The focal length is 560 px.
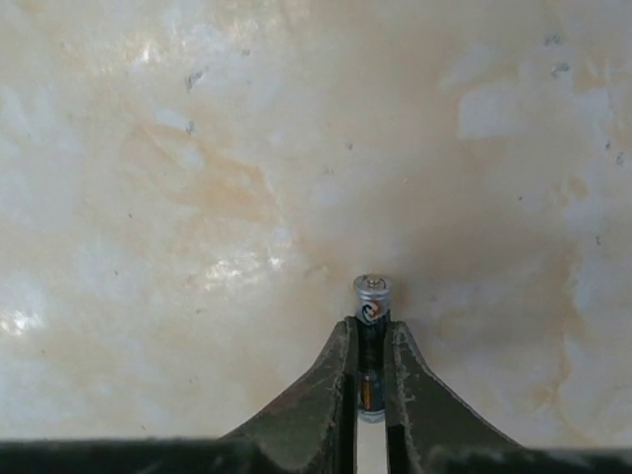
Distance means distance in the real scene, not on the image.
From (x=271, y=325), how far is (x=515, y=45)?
98mm

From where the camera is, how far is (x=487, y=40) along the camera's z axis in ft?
0.422

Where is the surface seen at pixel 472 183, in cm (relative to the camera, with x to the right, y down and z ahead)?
(4.1, -1.4, 14.0)

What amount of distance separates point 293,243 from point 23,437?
0.111 meters

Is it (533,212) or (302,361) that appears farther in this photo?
(302,361)

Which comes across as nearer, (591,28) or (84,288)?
(591,28)

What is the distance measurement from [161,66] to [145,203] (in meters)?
0.035

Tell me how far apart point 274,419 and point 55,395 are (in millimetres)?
119

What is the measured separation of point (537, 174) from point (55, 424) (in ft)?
0.533

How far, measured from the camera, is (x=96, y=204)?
155mm

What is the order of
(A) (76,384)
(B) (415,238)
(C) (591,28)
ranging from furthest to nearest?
(A) (76,384)
(B) (415,238)
(C) (591,28)

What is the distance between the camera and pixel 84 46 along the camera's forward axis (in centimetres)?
14.1

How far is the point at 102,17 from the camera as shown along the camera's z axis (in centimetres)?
13.8

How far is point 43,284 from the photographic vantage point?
0.540 feet

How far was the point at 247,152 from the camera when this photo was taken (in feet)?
0.475

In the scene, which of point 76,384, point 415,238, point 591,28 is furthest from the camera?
point 76,384

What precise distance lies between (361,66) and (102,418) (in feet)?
0.432

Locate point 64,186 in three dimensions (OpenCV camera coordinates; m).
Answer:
(-0.064, -0.013, 0.154)

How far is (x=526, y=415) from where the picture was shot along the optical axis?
0.162 meters

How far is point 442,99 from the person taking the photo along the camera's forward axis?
0.134 m

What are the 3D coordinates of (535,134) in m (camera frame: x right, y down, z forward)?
(0.055, -0.026, 0.134)

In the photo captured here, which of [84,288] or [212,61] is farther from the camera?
[84,288]

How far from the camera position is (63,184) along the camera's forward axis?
15.4cm
